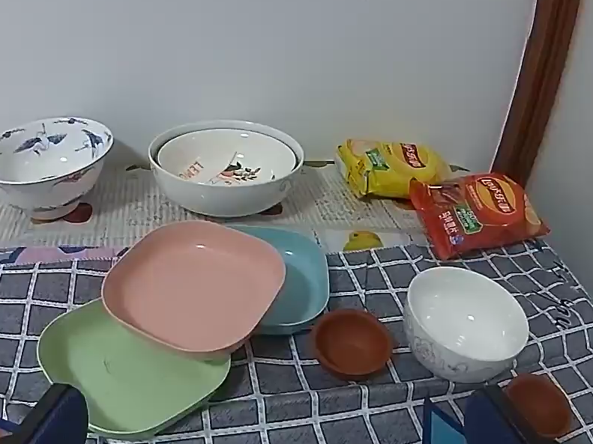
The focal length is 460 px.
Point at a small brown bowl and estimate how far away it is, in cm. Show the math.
Location: (353, 344)
Edge pixels: (318, 357), (385, 328)
Size in pixels = √((385 - 318)² + (357 - 328)²) = 73 px
Actual size ≈ 6.6 cm
Distance = focal length · actual size / size in pixels = 460 · 6.6 / 73 = 41.6 cm
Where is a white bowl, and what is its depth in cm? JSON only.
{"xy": [465, 327], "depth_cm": 43.2}
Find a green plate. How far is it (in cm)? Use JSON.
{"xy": [136, 385], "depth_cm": 35.4}
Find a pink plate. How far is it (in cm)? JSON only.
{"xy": [195, 287], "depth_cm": 40.9}
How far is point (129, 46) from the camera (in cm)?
55.6
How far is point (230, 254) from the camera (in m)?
0.430
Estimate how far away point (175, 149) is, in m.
0.600
